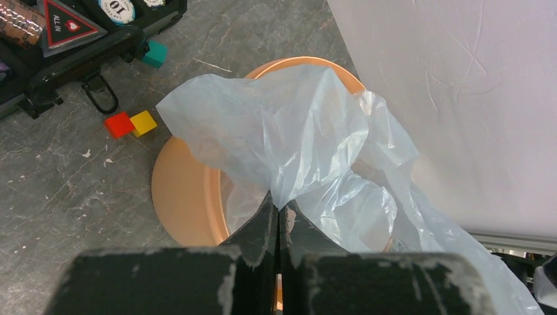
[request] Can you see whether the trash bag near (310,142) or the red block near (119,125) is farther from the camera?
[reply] It would be the red block.
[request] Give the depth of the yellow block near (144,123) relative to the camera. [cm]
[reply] Looks like 37 centimeters.
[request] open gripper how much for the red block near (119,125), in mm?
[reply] I'd estimate 28 millimeters.
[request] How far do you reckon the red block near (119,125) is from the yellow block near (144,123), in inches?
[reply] That's roughly 1 inch.
